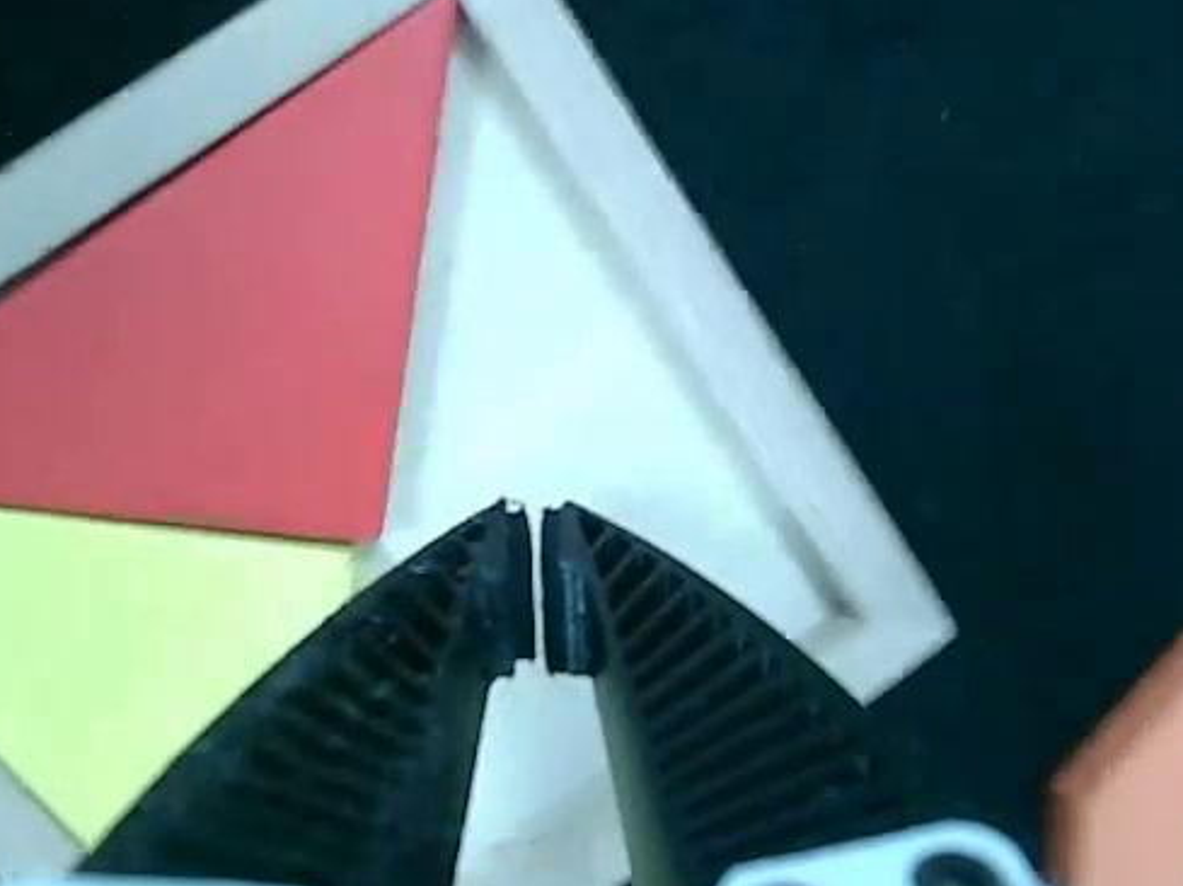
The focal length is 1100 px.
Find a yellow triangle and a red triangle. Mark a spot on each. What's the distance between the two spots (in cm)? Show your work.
Yellow triangle: pixel (85, 642), depth: about 14.0 cm
Red triangle: pixel (199, 369), depth: about 13.6 cm
Difference in the image plane: about 3.8 cm
Depth difference = 14.0 - 13.6 = 0.4 cm
Total distance = sqrt(difference in the image plane^2 + depth difference^2) = sqrt(3.8^2 + 0.4^2) = 3.8 cm
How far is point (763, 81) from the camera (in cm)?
14.8
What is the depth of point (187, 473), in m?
0.14
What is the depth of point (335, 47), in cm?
13.3
